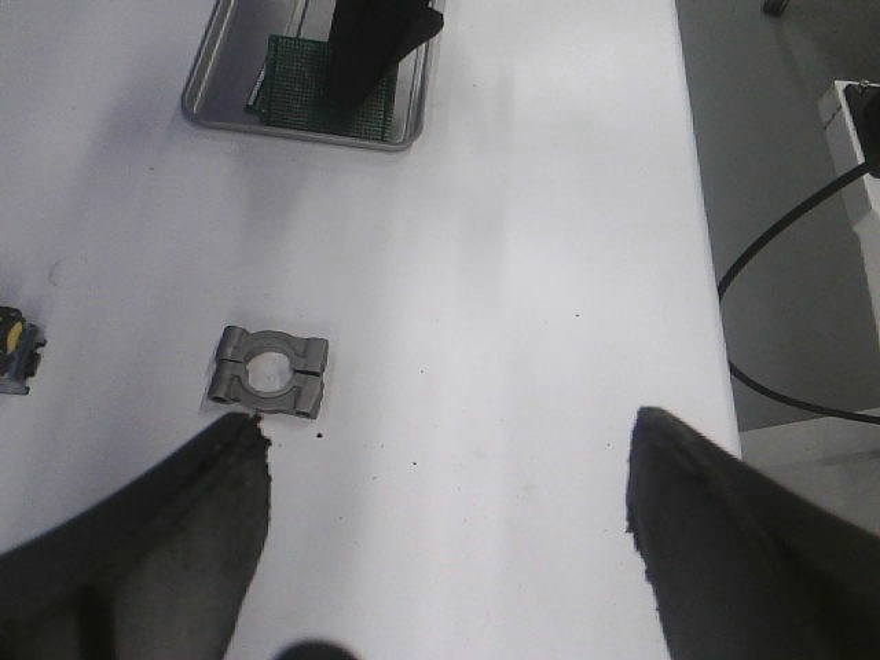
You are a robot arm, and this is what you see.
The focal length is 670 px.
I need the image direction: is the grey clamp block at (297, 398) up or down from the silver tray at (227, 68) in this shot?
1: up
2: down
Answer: 2
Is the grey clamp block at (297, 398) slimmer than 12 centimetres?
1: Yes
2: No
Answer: 1
